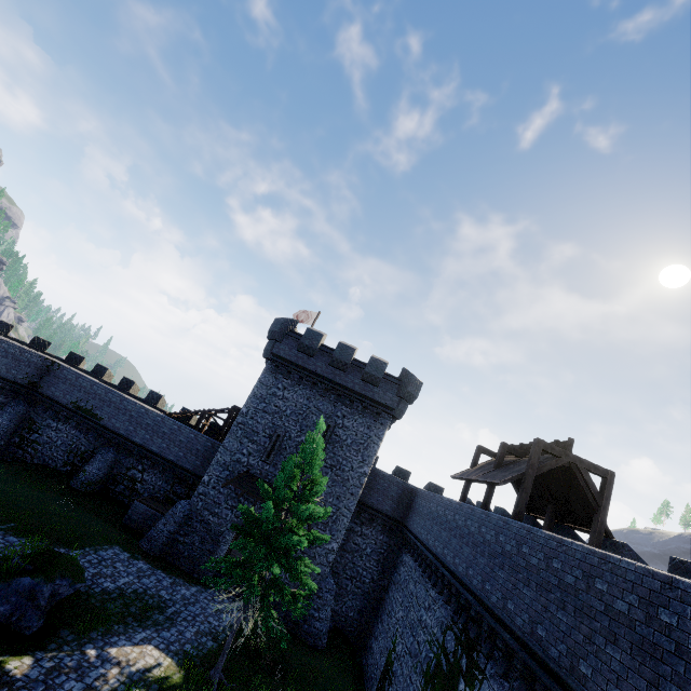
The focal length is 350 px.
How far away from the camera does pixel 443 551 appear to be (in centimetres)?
1541

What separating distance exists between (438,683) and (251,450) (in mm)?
15566

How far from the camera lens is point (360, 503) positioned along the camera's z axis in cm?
2477

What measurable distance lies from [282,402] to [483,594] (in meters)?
16.6

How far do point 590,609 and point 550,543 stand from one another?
200 cm

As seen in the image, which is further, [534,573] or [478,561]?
[478,561]

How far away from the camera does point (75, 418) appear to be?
27.3 m

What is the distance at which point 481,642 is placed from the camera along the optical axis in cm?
1084

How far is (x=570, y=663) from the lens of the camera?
693 centimetres

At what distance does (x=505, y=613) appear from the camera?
9.48m

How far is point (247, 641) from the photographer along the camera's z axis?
1595 centimetres

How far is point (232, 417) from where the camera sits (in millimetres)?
29422

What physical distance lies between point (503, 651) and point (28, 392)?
3482cm

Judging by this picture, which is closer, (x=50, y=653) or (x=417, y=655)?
(x=50, y=653)

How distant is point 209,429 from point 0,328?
19273 mm

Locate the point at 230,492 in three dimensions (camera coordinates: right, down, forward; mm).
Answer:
(-7493, 9604, 22516)

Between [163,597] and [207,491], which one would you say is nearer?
[163,597]

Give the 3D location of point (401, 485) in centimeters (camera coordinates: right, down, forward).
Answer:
(404, 1016, 2511)

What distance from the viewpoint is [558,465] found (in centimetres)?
1327

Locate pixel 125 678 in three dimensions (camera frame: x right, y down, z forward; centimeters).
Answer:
(-743, 1127, 1169)

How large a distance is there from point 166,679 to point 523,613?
41.7 feet

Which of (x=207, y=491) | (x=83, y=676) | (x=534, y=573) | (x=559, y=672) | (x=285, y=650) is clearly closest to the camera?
(x=559, y=672)

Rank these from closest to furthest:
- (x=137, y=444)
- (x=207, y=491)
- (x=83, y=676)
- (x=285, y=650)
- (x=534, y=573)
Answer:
(x=534, y=573) → (x=83, y=676) → (x=285, y=650) → (x=207, y=491) → (x=137, y=444)
